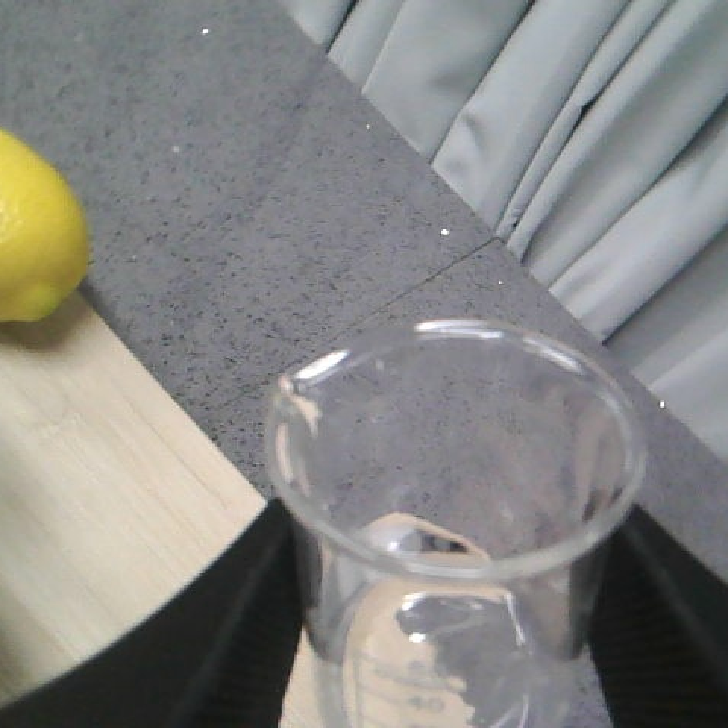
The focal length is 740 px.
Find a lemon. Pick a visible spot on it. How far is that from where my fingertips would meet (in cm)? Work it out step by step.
Where the fingertips would meet: at (460, 550), depth ≈ 11.7 cm
Lemon: at (28, 238), depth ≈ 27.4 cm
Forward = object depth - fingertip depth = 27.4 - 11.7 = 15.7 cm
Right of the fingertips ≈ -15.7 cm
Down from the fingertips ≈ -7.2 cm
Distance = √(forward² + right² + down²) = √(15.7² + (-15.7)² + (-7.2)²) = 23.3 cm
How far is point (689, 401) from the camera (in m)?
0.56
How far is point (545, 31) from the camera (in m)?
0.50
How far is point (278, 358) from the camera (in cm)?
40.1
